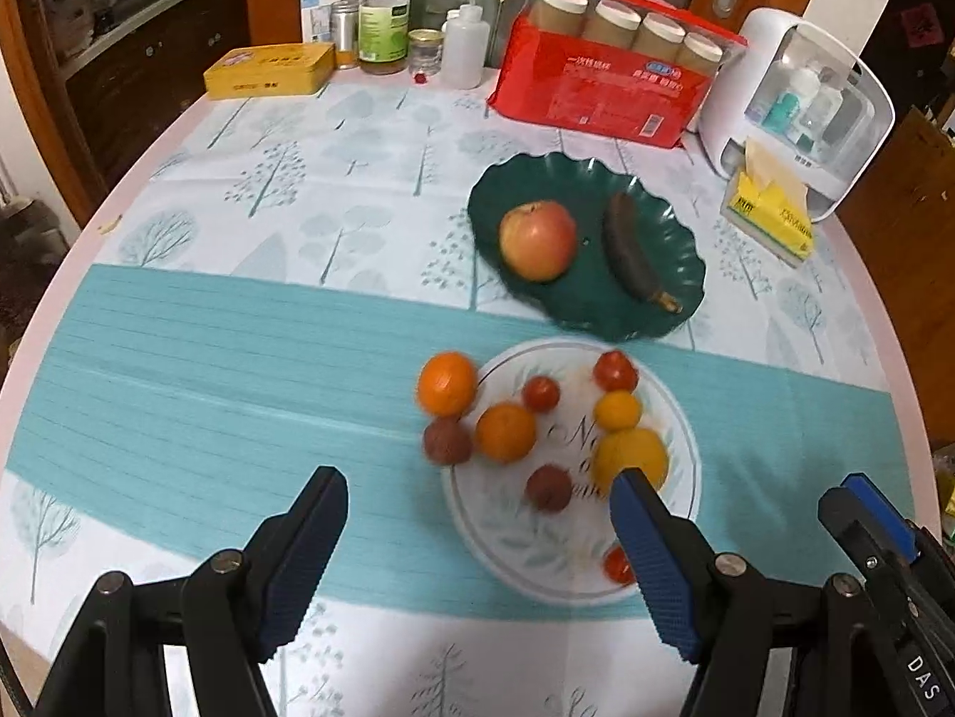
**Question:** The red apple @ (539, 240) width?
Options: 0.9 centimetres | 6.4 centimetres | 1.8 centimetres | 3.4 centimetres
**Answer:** 6.4 centimetres

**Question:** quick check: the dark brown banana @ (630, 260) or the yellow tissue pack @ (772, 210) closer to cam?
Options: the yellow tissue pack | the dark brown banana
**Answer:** the dark brown banana

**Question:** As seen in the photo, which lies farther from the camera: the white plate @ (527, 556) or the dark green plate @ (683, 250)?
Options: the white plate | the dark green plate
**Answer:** the dark green plate

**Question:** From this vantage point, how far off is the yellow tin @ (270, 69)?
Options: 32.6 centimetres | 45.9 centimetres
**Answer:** 45.9 centimetres

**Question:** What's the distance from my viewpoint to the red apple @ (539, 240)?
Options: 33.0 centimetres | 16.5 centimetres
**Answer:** 33.0 centimetres

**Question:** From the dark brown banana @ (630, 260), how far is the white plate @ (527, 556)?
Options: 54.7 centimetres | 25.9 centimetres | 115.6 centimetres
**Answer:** 25.9 centimetres

